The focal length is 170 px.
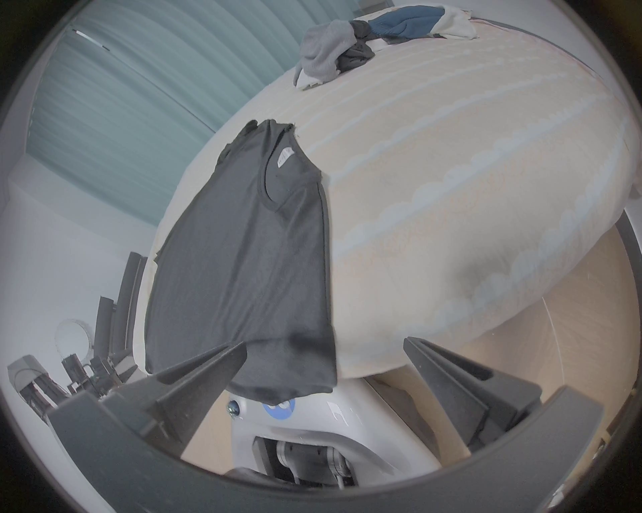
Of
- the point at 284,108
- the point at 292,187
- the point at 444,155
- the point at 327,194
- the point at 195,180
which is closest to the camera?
the point at 444,155

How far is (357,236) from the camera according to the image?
12.8 cm

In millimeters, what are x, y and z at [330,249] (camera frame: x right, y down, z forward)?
(8, -6, 137)

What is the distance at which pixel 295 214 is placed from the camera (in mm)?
166

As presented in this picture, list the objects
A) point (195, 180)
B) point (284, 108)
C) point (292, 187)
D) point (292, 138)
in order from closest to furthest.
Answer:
point (292, 187) → point (292, 138) → point (284, 108) → point (195, 180)

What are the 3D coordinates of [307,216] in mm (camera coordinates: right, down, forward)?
(-12, -37, 157)

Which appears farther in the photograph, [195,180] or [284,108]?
[195,180]

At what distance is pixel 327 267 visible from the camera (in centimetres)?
13.0

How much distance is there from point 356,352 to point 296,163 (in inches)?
8.37

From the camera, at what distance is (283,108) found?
0.338m

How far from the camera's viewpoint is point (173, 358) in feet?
0.723

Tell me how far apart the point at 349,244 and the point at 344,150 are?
0.373 feet

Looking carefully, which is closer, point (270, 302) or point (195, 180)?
point (270, 302)

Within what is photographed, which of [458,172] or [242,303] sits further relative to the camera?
[242,303]

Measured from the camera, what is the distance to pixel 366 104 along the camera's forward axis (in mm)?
184

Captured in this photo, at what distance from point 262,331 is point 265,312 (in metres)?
0.016

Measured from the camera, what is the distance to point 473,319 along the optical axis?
84mm

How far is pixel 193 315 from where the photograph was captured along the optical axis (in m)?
0.214

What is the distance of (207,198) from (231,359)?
0.375 m

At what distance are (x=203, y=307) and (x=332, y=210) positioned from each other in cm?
21.0

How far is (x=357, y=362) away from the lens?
0.111 metres

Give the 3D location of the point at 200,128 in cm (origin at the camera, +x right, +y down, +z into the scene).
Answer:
(-105.0, -111.6, 109.2)

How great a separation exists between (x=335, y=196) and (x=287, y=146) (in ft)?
0.486
